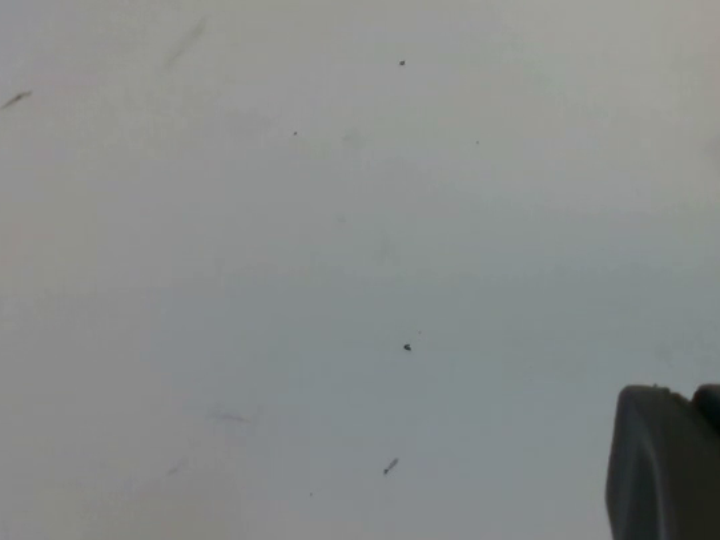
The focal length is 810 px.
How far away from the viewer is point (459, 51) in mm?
405

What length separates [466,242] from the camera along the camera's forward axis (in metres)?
0.31

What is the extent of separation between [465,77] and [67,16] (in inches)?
8.40

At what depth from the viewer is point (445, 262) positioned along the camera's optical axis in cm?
30.3

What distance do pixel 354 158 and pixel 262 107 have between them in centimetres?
5.8

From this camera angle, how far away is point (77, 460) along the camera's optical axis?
0.815 feet

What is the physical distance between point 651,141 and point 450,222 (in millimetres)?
102

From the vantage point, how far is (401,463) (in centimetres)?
24.4

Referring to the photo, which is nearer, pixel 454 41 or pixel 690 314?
pixel 690 314

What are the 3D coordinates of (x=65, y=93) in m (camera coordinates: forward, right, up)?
(0.384, -0.138, 0.083)

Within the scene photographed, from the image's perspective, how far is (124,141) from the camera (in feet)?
1.18

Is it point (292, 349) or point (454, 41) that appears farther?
point (454, 41)

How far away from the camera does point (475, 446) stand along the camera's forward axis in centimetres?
24.8

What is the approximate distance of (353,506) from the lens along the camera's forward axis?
0.23 m

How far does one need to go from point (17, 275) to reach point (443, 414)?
168 millimetres

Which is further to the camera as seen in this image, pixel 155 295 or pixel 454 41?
pixel 454 41

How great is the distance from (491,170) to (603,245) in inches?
2.32

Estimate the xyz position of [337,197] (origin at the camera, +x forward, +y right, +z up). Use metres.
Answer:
(0.331, -0.009, 0.030)

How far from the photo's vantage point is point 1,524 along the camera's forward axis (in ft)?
0.77

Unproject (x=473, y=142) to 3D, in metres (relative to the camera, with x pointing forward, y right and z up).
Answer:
(0.353, 0.049, 0.056)

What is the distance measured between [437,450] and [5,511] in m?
0.13
